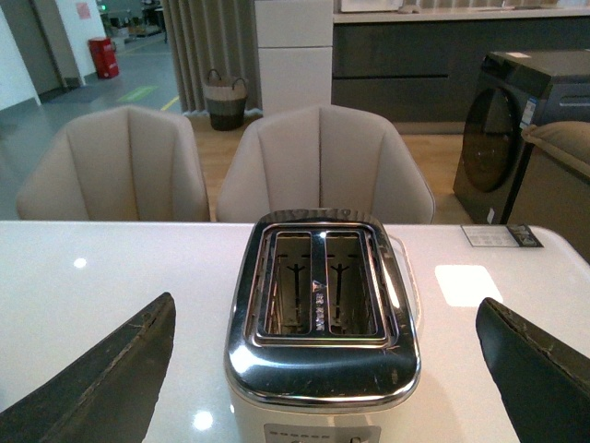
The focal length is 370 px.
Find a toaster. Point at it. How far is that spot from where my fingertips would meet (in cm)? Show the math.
Where the fingertips would meet: at (323, 308), depth ≈ 10.0 cm
Toaster: at (323, 355), depth ≈ 27.7 cm
Forward = object depth - fingertip depth = 27.7 - 10.0 = 17.7 cm
Right of the fingertips ≈ 1.3 cm
Down from the fingertips ≈ 7.6 cm
Distance = sqrt(forward^2 + right^2 + down^2) = sqrt(17.7^2 + 1.3^2 + 7.6^2) = 19.3 cm
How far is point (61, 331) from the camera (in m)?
0.556
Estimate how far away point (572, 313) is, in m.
0.572
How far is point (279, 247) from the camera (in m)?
0.426
